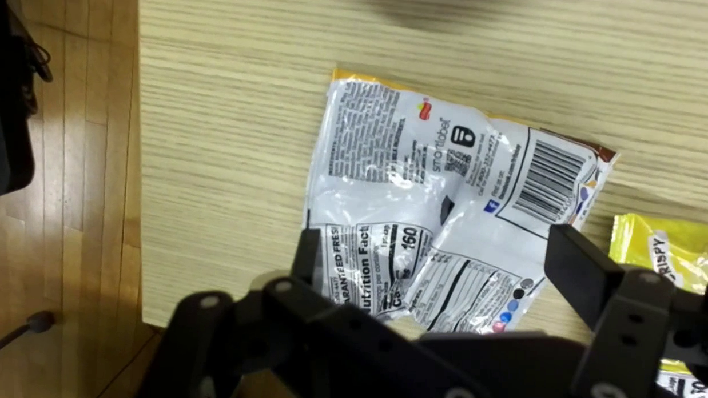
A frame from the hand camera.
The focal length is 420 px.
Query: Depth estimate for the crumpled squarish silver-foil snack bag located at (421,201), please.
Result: about 18.2 cm
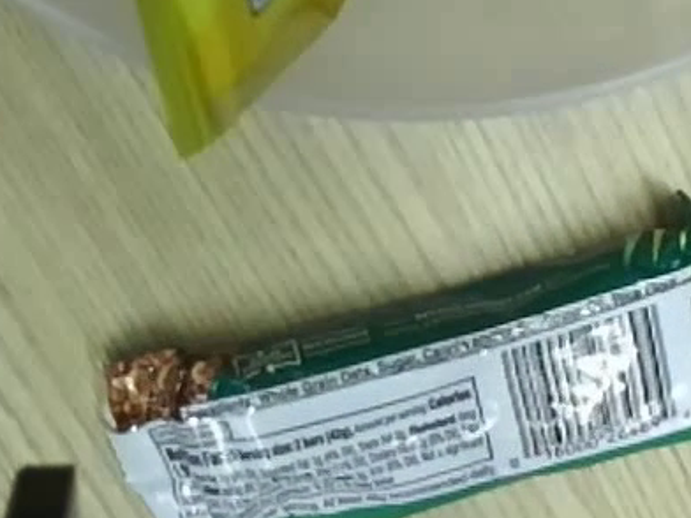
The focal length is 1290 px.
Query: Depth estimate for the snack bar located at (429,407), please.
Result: about 26.1 cm
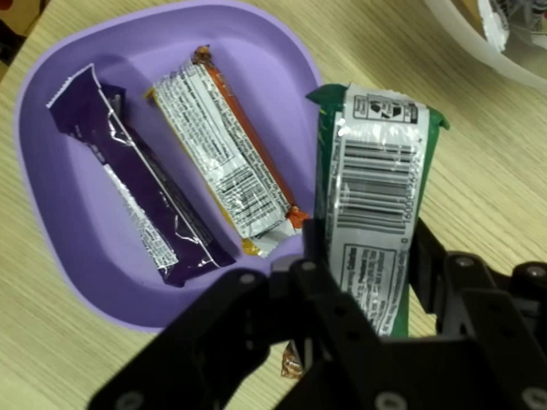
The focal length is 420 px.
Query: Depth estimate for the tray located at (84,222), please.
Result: about 27.8 cm
